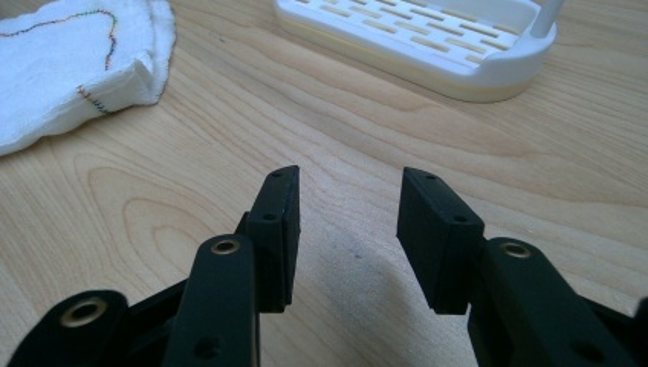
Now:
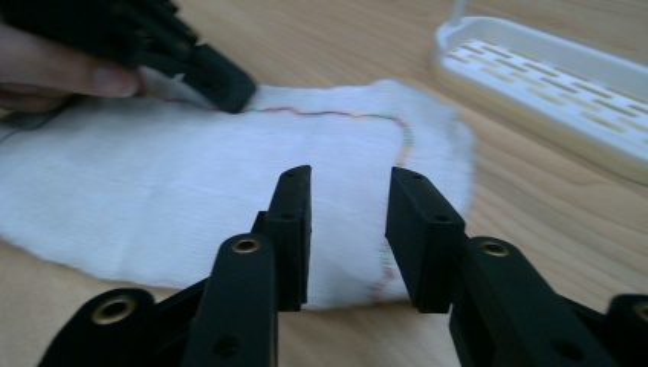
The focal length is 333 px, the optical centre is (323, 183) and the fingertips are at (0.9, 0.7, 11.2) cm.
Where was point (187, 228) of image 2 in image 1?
out of view
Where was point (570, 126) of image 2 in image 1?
[399, 52]
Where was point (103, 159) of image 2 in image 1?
out of view
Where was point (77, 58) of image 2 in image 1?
out of view
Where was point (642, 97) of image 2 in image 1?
[472, 15]
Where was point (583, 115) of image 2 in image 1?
[413, 40]
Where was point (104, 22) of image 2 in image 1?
out of view
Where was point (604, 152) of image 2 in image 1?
[430, 73]
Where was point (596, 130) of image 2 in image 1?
[424, 53]
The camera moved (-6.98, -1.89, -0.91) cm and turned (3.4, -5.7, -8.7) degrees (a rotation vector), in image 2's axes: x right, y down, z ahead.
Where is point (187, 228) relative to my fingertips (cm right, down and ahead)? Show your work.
Same point in image 1: out of view, so can't triangulate
Estimated depth: about 15.9 cm
Right of the camera = (x - centre x) * depth / focal length = (187 - 323) * 15.9 / 333 = -6.5 cm
Down from the camera = (y - centre y) * depth / focal length = (228 - 183) * 15.9 / 333 = 2.1 cm
From the fingertips = (right, down, depth) - fingertips = (-6.5, 2.1, 15.9) - (0.9, 0.7, 11.2) = (-7.4, 1.4, 4.7) cm
Between the fingers? no
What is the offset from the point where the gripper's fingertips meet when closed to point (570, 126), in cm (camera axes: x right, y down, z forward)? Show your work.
Same point in image 1: (399, 52)
Lens distortion: small
Corrected for the turn = (399, 52) rotated by (-3.4, 5.7, 8.7) degrees = (451, 86)
Parallax in x = 451 - 570 = -119 px
Pixels from centre = 451 - 323 = 128 px
Depth = (focal length * move right - pixels from centre * move ahead) / parallax = (333 * (-6.98) - 128 * (-0.91)) / (-119) = (-2324.34 - (-116.48)) / (-119) = -2207.86 / (-119) = 18.6 cm
Right of the camera: about 14.0 cm
Down from the camera: about -3.2 cm
From the fingertips = (right, down, depth) - fingertips = (14.0, -3.2, 18.6) - (0.9, 0.7, 11.2) = (13.1, -3.9, 7.4) cm
Between the fingers? no
